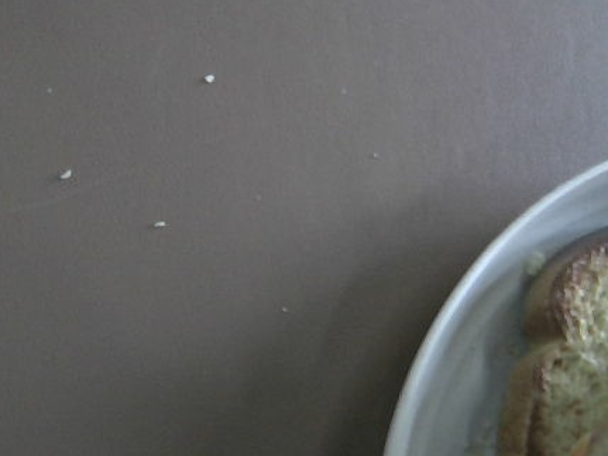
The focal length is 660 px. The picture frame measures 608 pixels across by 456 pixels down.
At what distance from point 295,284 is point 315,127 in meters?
0.041

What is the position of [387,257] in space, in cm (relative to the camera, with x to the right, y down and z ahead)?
(2.2, 0.8, 17.1)

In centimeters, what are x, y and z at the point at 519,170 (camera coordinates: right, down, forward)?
(5.9, -1.6, 17.9)

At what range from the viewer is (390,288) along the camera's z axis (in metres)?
0.170

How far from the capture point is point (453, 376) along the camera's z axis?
0.535 ft

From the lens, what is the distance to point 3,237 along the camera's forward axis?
6.17 inches

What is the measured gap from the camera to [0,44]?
0.159 m

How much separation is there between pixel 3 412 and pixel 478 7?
0.159 metres

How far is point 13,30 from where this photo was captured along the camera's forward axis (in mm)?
160

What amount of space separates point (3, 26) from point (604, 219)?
159 mm

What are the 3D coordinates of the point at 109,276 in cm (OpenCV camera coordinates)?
(-4.7, 1.2, 16.0)

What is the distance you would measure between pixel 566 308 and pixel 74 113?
12.7 centimetres

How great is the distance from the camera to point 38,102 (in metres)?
0.160

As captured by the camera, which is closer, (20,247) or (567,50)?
(20,247)

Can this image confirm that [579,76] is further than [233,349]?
Yes

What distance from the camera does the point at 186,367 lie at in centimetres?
16.1

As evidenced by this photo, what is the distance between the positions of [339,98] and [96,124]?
0.061 metres

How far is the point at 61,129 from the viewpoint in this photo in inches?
6.31

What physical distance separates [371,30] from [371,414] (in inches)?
3.96

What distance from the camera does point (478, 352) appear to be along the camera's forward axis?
0.165m
